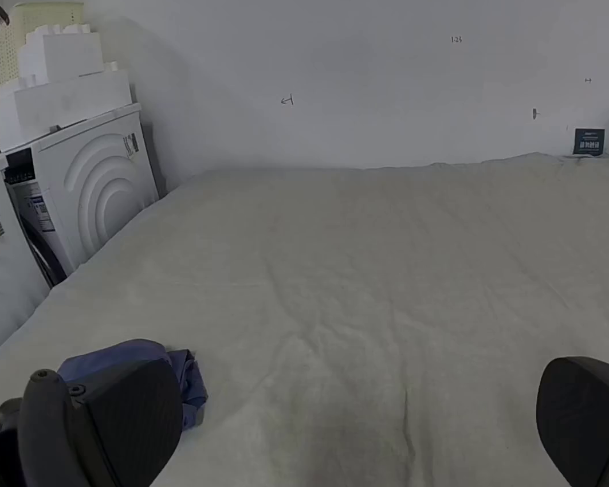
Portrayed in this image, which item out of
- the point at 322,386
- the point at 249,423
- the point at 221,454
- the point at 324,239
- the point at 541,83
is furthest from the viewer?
the point at 541,83

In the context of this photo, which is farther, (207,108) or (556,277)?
(207,108)

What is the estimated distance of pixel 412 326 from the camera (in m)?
0.47

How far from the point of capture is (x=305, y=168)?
4.140 feet

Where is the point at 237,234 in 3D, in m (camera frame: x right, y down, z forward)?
(-0.165, -0.019, 0.792)

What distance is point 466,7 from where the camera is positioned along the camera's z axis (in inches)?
33.23

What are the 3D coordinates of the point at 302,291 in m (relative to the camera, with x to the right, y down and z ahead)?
(-0.004, 0.087, 0.583)

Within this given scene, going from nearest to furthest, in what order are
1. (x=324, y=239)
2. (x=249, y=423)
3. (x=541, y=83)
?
1. (x=249, y=423)
2. (x=324, y=239)
3. (x=541, y=83)

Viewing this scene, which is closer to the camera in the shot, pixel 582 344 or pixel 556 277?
pixel 582 344

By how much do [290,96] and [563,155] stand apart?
3.864 ft

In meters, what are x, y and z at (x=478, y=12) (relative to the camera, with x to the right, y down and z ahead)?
(0.602, -0.825, 0.844)

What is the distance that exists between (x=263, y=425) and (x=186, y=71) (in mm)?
1266

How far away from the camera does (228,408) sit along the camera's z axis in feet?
1.31

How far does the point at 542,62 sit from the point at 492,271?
3.255ft

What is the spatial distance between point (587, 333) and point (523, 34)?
1113 mm

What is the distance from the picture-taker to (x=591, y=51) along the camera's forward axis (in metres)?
0.79

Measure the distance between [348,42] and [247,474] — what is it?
1.21 meters

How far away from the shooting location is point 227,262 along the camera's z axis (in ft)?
2.27

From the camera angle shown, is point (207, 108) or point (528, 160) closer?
point (528, 160)

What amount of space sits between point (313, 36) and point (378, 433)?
1176mm

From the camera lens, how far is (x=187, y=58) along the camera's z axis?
111.8 centimetres

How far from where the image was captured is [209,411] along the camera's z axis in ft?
1.30

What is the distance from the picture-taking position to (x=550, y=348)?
0.37 meters
